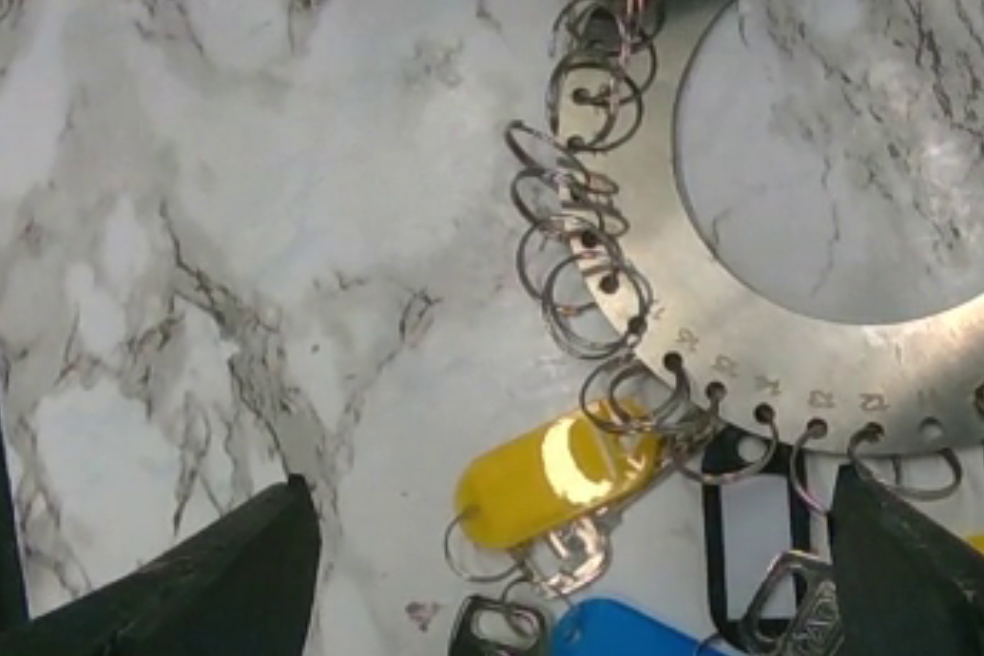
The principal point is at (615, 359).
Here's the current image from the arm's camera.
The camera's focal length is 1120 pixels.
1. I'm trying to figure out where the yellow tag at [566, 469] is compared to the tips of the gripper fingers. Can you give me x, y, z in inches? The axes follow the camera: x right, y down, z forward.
[-0.2, 0.2, 3.8]
